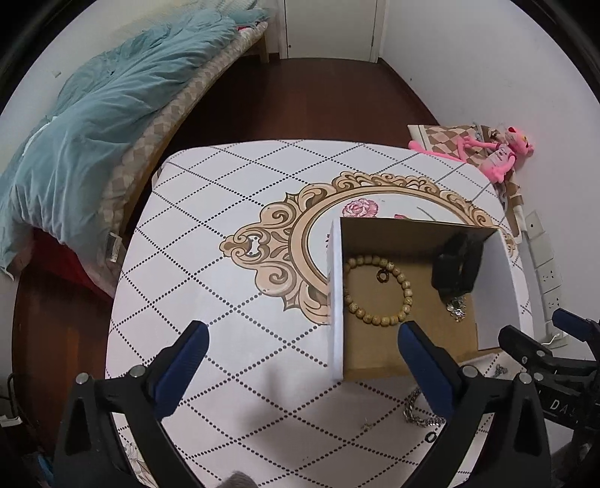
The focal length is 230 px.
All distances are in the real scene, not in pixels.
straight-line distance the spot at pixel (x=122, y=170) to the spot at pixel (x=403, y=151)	20.5 inches
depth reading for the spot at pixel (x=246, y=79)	53.9 inches
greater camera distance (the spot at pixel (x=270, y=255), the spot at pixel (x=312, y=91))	the spot at pixel (x=312, y=91)
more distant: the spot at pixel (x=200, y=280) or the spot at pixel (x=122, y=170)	the spot at pixel (x=122, y=170)
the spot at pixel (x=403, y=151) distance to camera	12.4 inches
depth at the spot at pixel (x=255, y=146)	12.6 inches
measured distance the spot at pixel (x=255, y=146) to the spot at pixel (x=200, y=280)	8.5 inches
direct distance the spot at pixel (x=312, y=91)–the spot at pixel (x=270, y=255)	57.8 inches
